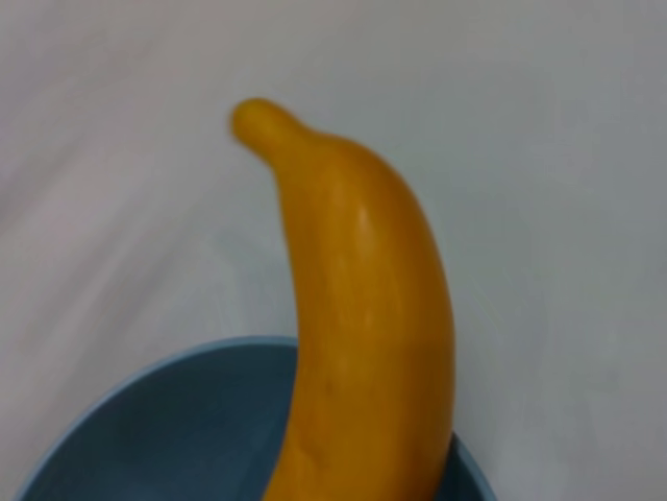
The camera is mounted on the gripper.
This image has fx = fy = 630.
[request] Identify whichever of the point at [545, 405] and the point at [495, 67] lies farther from the camera.
A) the point at [495, 67]
B) the point at [545, 405]
[reply] A
[request] The point at [611, 211] is how far from the camera?
A) 6.8 centimetres
B) 26.8 centimetres
C) 13.5 centimetres
D) 53.4 centimetres
[reply] B
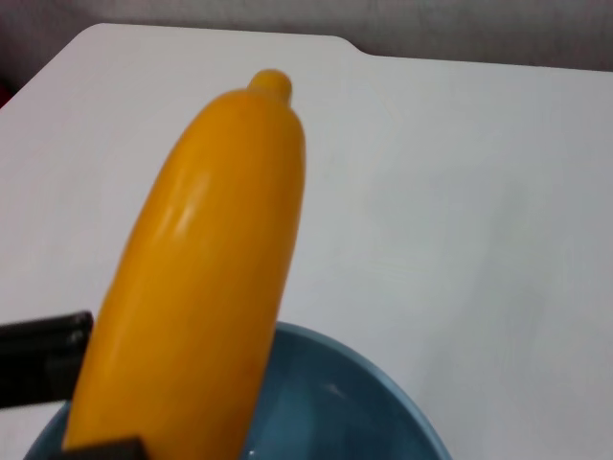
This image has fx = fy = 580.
[request] Identify whichever of the point at [25, 433] and the point at [347, 226] lies farther from the camera.
A) the point at [347, 226]
B) the point at [25, 433]
[reply] A
[request] The point at [340, 306] is how far from the camera?
A) 67.3 centimetres
B) 36.4 centimetres
C) 229.9 centimetres
D) 124.4 centimetres
[reply] B
